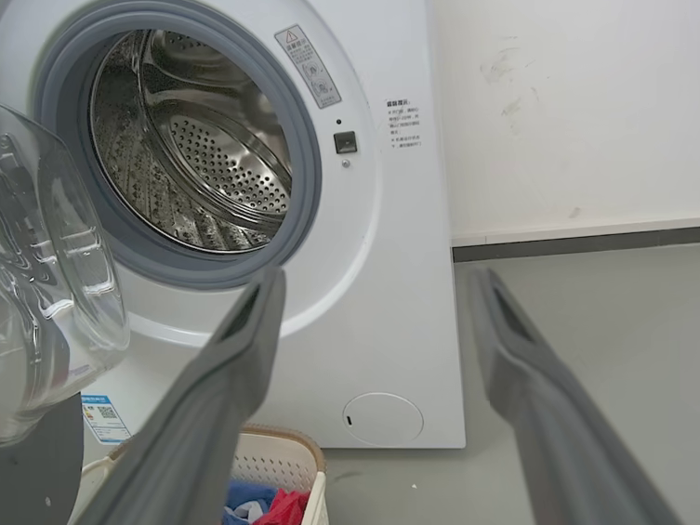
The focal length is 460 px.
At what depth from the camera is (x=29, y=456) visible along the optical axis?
1.049 feet

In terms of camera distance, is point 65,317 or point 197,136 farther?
point 197,136

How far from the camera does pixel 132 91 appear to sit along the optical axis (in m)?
0.834

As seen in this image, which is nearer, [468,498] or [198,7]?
[198,7]

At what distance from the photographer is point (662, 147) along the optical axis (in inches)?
37.22

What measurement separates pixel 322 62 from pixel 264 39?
0.060m

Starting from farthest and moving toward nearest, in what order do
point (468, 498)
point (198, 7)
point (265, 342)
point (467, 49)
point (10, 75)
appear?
point (467, 49), point (468, 498), point (10, 75), point (198, 7), point (265, 342)

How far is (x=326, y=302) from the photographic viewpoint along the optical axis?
22.20 inches

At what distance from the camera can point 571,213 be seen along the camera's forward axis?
3.439ft

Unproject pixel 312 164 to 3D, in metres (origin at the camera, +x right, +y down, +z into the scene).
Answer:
(-0.040, -0.106, 0.495)

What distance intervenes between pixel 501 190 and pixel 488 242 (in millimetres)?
130

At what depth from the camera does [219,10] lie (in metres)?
0.437

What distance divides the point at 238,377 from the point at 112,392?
2.410ft

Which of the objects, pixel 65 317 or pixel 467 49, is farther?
pixel 467 49

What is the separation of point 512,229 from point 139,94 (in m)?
0.849

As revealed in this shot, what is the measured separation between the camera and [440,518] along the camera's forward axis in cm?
60.4

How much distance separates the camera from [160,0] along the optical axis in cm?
44.0

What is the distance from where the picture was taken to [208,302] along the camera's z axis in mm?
613

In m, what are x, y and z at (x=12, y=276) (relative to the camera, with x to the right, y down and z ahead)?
(-0.238, 0.010, 0.329)

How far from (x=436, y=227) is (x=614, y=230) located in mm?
766

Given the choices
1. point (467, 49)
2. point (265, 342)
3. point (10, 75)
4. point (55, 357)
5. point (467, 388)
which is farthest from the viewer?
point (467, 49)

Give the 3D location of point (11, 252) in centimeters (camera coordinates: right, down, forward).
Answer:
(-24.4, -0.7, 33.6)

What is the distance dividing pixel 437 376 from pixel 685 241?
828 mm
